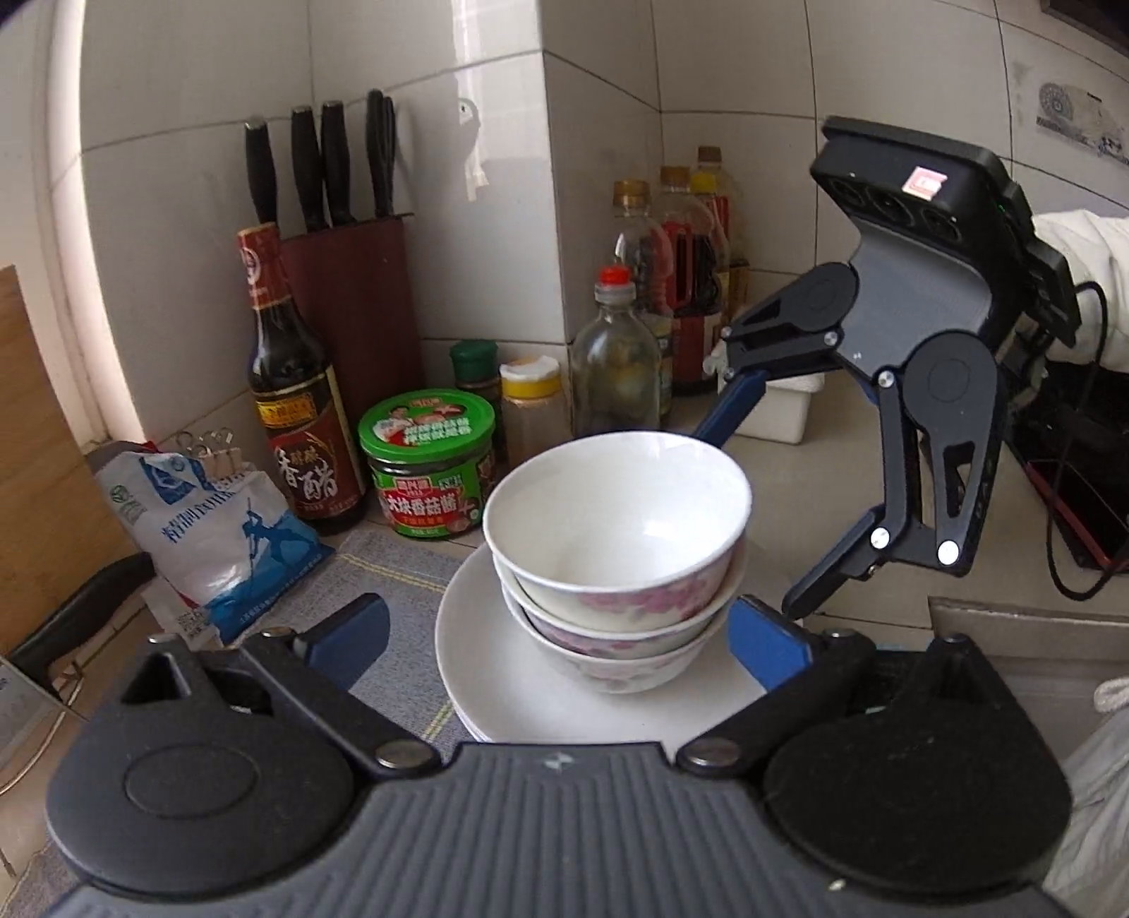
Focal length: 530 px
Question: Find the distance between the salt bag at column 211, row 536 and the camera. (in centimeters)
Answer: About 29.7 centimeters.

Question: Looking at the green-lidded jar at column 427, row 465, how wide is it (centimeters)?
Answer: About 9.0 centimeters.

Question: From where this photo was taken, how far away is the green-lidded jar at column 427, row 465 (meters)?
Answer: About 0.348 meters.

